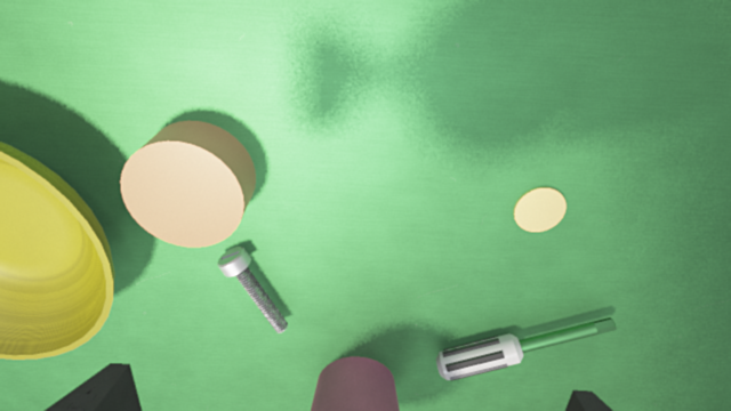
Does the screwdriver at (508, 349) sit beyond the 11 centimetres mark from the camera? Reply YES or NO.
YES
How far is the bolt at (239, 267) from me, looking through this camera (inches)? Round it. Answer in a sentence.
Along the camera's viewing axis, the bolt at (239, 267) is 9 inches out.
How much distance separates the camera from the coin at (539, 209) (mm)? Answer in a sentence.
Relative to the camera, the coin at (539, 209) sits at a depth of 219 millimetres.
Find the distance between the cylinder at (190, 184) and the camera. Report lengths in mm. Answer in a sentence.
The distance from the camera to the cylinder at (190, 184) is 189 millimetres.
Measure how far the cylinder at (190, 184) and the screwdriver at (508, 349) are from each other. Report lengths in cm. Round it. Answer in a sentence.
A string stretched from the cylinder at (190, 184) to the screwdriver at (508, 349) would measure 19 centimetres.
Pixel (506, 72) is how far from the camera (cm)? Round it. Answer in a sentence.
In camera coordinates, pixel (506, 72) has a depth of 19 centimetres.
